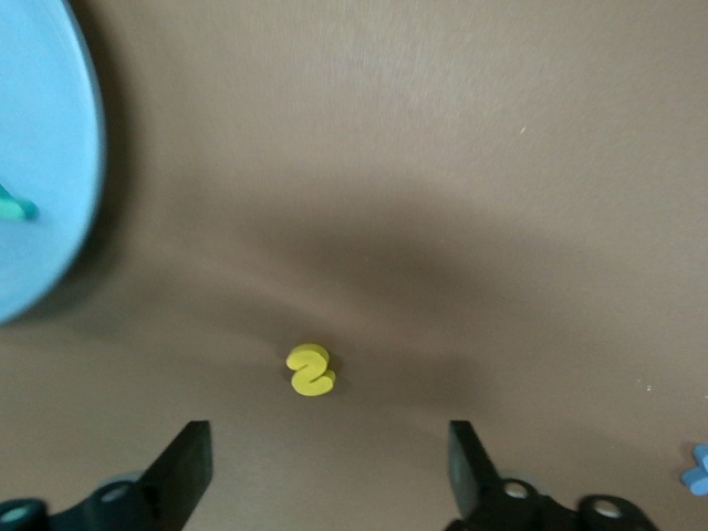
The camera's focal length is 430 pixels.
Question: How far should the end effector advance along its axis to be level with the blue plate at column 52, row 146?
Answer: Something like 0.027 m.

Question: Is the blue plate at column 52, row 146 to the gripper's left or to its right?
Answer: Should be left.

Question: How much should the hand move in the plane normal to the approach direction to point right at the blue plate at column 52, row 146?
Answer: It's 0.120 m to the left and 0.113 m up in the gripper's frame.

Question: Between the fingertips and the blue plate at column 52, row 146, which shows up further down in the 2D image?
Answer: In the 2D image, the fingertips appear further down.

